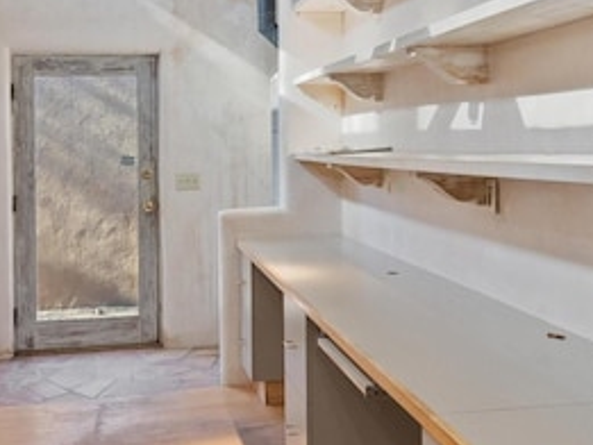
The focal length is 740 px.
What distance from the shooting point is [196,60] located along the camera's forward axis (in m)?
5.14

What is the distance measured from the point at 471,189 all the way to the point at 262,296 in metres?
1.58

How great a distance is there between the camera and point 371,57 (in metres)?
2.72

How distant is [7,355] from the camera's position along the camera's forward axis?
16.1ft

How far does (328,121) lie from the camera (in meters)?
4.21

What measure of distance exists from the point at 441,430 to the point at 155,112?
4.09 m

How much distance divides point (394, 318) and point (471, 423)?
2.85ft

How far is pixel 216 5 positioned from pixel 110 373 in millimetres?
2610

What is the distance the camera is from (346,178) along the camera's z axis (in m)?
4.03

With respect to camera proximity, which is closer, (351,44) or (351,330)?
(351,330)

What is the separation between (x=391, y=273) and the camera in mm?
3086

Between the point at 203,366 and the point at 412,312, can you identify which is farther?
the point at 203,366

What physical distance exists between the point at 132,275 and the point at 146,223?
39 cm

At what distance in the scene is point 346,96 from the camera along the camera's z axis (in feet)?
13.1

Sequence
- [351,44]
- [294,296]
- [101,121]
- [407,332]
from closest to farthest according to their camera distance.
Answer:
1. [407,332]
2. [294,296]
3. [351,44]
4. [101,121]

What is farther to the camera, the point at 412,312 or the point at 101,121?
the point at 101,121

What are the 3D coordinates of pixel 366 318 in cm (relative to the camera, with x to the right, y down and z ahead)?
(21, 30, 230)

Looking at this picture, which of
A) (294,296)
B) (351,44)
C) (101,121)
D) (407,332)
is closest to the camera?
(407,332)

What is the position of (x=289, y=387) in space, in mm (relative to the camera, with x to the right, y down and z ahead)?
(-34, 651, 2927)

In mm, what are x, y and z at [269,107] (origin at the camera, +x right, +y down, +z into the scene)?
(-207, -816, 5300)

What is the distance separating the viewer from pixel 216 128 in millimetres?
5198

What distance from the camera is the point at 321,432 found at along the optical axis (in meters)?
2.66

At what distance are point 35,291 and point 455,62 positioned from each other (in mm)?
3612
